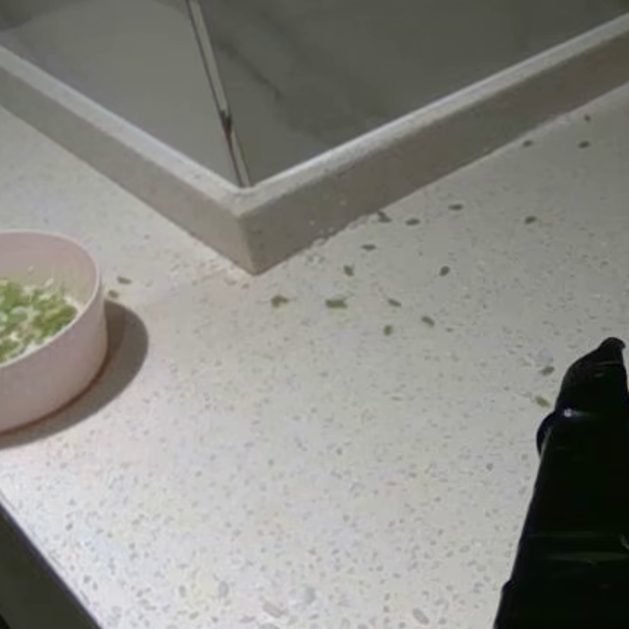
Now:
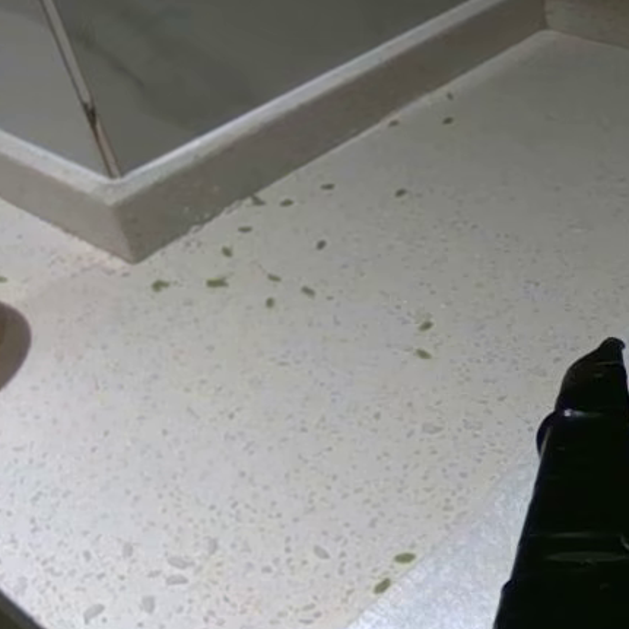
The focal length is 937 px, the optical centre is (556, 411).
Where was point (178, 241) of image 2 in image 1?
[301, 254]
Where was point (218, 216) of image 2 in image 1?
[342, 231]
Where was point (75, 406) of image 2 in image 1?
[184, 424]
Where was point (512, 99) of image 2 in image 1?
out of view
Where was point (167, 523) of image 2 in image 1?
[265, 563]
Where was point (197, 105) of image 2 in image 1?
[332, 117]
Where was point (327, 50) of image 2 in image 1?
[467, 65]
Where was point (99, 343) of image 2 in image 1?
[214, 358]
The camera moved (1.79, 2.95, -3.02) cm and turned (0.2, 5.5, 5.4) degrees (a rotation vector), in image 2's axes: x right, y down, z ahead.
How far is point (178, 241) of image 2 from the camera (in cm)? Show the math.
Match in image 1: (301, 254)
Lens distortion: small
Without the rotation = (301, 254) rotated by (-0.2, -5.5, -5.4) degrees = (188, 282)
Shift in y = 282 - 241 = 41 px
Pixels from centre = 282 - 411 = -129 px
Depth = (focal length × move down - pixels from centre × move ahead) / shift = (937 × 2.95 - (-129) × (-3.02)) / 41 = (2764.15 - 389.58) / 41 = 2374.57 / 41 = 57.9 cm
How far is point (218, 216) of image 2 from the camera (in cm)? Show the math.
Match in image 1: (342, 231)
Lens distortion: small
Without the rotation = (342, 231) rotated by (-0.2, -5.5, -5.4) degrees = (229, 255)
Shift in y = 255 - 216 = 39 px
Pixels from centre = 255 - 411 = -156 px
Depth = (focal length × move down - pixels from centre × move ahead) / shift = (937 × 2.95 - (-156) × (-3.02)) / 39 = (2764.15 - 471.12) / 39 = 2293.03 / 39 = 58.8 cm
